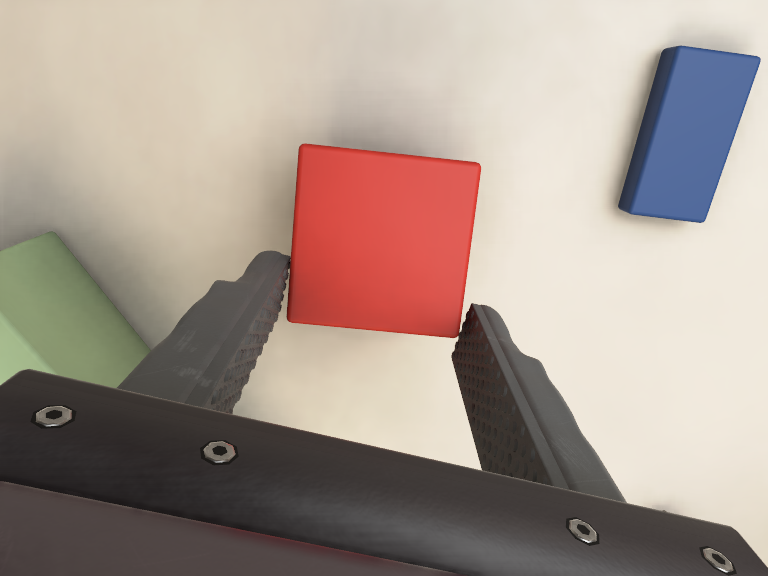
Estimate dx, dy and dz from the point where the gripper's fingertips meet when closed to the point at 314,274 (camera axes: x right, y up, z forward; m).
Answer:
(-0.020, 0.012, -0.016)

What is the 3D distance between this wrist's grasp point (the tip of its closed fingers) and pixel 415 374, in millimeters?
97

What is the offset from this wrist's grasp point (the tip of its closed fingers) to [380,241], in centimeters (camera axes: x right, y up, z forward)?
(0.2, 2.3, -1.7)

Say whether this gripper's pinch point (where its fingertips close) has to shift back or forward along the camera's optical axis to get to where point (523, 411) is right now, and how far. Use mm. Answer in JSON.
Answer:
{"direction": "back", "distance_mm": 66}

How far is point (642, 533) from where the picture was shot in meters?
0.07

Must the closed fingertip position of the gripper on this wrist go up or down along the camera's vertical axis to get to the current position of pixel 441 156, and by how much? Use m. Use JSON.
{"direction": "up", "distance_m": 0.068}

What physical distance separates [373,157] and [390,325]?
0.184ft

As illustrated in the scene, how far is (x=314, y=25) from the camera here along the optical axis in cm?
21.4

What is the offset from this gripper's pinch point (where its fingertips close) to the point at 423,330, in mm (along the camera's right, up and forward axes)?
(17, -7, -12)

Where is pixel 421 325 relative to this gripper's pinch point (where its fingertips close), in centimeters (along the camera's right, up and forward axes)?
(1.6, -0.5, -1.2)

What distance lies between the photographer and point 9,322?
197 millimetres

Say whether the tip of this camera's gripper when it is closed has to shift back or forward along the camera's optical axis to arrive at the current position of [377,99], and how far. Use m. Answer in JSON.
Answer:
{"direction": "forward", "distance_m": 0.039}

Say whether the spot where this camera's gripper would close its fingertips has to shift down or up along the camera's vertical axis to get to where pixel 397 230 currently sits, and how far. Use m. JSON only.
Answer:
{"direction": "up", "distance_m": 0.027}

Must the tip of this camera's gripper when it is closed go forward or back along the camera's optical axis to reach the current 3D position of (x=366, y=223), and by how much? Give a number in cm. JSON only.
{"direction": "back", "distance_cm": 1.9}

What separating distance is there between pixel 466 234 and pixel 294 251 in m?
0.06

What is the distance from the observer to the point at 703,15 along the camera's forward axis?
0.698ft

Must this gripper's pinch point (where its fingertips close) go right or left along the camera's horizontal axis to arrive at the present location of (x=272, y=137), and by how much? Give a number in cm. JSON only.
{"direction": "left", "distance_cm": 4.7}

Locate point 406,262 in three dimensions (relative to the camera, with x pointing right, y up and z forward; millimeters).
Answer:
(8, 9, 169)

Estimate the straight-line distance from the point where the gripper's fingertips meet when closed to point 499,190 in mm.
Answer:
95
